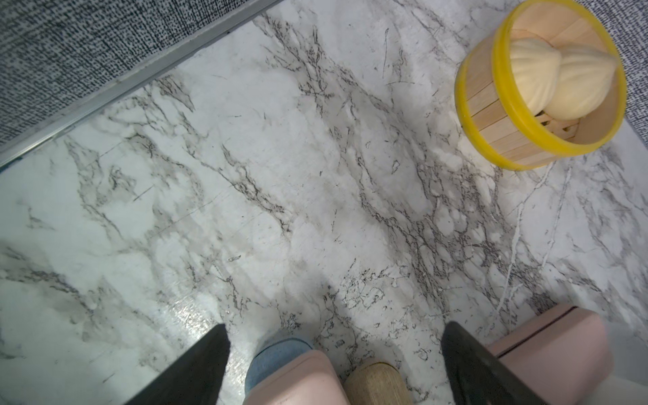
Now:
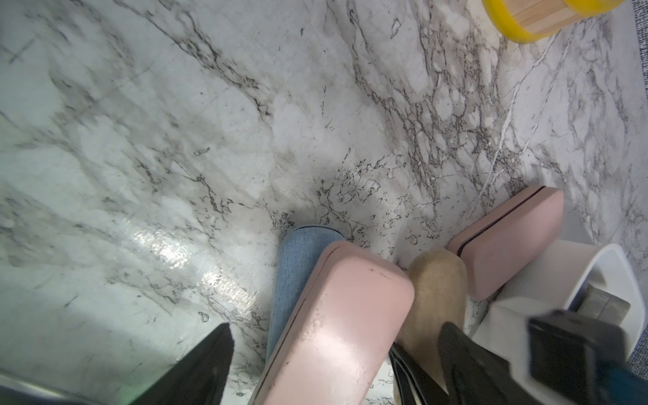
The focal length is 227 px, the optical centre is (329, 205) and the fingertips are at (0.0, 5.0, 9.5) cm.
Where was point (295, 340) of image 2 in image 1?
out of view
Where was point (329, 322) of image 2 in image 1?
out of view
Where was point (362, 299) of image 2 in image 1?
out of view
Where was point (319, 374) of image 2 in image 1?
out of view
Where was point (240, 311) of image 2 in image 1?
out of view
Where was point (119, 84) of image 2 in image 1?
[191, 211]
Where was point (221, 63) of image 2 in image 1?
[260, 196]
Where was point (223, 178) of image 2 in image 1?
[246, 280]
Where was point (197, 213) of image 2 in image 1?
[221, 309]
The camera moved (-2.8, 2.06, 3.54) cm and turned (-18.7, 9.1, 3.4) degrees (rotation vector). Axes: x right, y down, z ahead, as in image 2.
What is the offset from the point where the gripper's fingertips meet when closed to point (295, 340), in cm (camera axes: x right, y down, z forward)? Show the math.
In image 1: out of view, so can't triangulate
Estimated depth: about 13.1 cm
Right of the camera: about -2.0 cm
Down from the camera: about 7.3 cm
From the fingertips = (right, down, depth) - fingertips = (-2.0, 7.3, 13.1) - (0.0, 5.0, 9.5) = (-2.0, 2.3, 3.6) cm
Between the fingers? no
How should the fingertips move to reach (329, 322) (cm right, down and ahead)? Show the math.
In image 1: out of view, so can't triangulate
Estimated depth: about 13.4 cm
Right of the camera: about 0.0 cm
Down from the camera: about 6.4 cm
From the fingertips = (right, down, depth) - fingertips = (0.0, 6.4, 13.4) - (0.0, 5.0, 9.5) = (0.0, 1.4, 3.9) cm
Between the fingers? no
